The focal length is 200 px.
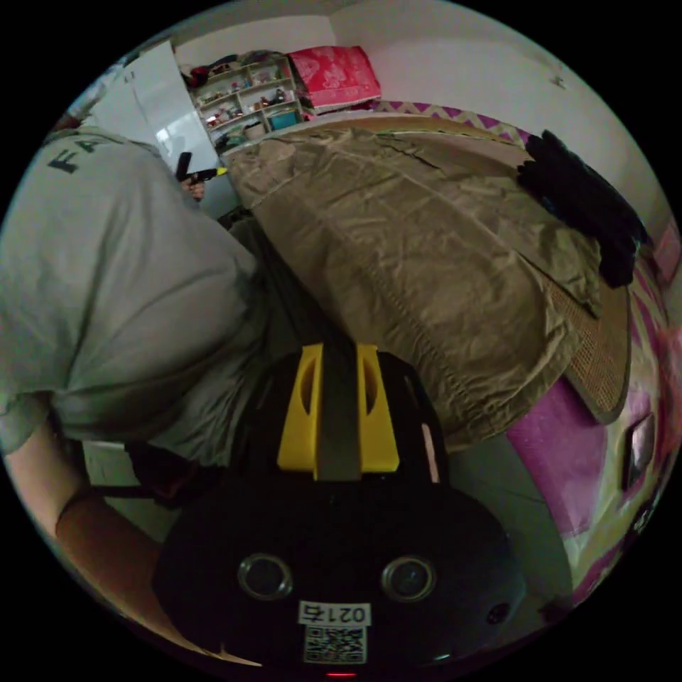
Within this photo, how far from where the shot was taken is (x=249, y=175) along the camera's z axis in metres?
0.482

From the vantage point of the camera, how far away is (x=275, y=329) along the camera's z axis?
0.328 metres

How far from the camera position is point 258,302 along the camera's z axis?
341 mm

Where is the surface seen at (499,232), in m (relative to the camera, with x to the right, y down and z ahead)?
(0.223, -0.162, 0.208)

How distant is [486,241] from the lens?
204 millimetres

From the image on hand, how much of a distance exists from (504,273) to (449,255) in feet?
0.231

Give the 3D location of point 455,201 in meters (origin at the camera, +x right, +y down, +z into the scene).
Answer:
(0.181, -0.235, 0.246)

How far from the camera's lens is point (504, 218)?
220mm

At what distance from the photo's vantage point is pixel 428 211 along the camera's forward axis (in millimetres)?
244

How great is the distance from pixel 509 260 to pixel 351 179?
0.320 metres

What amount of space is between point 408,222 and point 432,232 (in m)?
0.039

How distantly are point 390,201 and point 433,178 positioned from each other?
138 millimetres

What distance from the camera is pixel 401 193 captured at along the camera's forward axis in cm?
27.1

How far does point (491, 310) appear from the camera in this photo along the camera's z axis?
17.2cm

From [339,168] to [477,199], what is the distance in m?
0.297

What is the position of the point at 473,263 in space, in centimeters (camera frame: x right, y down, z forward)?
(15.3, -9.8, 19.7)

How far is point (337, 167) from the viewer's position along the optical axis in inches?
13.81

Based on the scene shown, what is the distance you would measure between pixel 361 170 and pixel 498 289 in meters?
0.364
